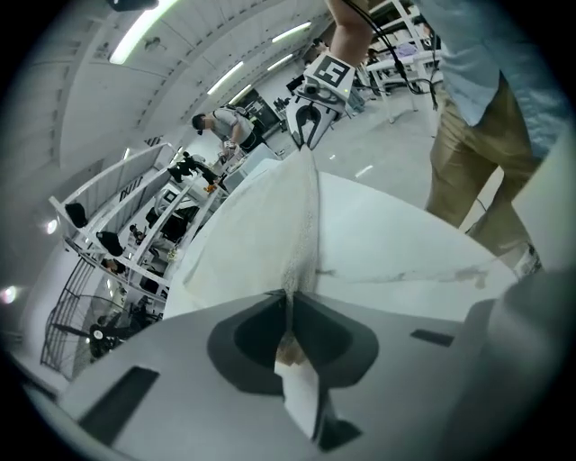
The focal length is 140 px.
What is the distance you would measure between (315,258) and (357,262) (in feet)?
0.146

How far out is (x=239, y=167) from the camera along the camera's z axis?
5.297 ft

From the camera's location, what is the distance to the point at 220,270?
213 mm

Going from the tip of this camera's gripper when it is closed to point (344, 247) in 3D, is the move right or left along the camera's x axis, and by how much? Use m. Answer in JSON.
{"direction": "right", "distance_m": 0.046}

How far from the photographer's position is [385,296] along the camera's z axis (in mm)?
78

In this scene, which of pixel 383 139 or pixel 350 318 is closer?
pixel 350 318

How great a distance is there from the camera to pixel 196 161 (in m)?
1.976

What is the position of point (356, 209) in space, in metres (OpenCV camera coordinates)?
(0.074, -0.019, 0.135)

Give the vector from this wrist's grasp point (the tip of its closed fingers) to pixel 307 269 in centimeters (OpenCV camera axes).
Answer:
(1.2, -1.0, 2.3)

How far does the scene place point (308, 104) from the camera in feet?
0.689

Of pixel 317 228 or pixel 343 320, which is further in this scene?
pixel 317 228

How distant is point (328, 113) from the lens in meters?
0.215

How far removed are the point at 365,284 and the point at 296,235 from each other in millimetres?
87

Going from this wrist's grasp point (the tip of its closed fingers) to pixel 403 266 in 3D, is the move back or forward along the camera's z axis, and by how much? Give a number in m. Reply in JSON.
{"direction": "back", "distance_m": 0.030}

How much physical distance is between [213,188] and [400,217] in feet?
9.369

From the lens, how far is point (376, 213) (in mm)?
117

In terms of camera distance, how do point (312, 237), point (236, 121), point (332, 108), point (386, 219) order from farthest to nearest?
point (236, 121) → point (332, 108) → point (312, 237) → point (386, 219)

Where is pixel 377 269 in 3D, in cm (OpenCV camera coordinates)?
(7.0, 3.3, 9.2)

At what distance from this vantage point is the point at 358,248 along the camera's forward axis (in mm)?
112

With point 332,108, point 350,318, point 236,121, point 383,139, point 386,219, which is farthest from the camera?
point 236,121

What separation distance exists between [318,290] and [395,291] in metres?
0.065

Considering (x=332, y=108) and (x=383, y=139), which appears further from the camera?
(x=383, y=139)

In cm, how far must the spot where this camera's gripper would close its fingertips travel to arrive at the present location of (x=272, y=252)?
6.0

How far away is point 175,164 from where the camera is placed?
161.7cm

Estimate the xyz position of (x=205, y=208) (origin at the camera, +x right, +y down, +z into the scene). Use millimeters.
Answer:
(-1235, -281, 1862)

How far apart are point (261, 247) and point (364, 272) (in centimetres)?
12.6

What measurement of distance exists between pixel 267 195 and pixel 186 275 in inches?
15.31
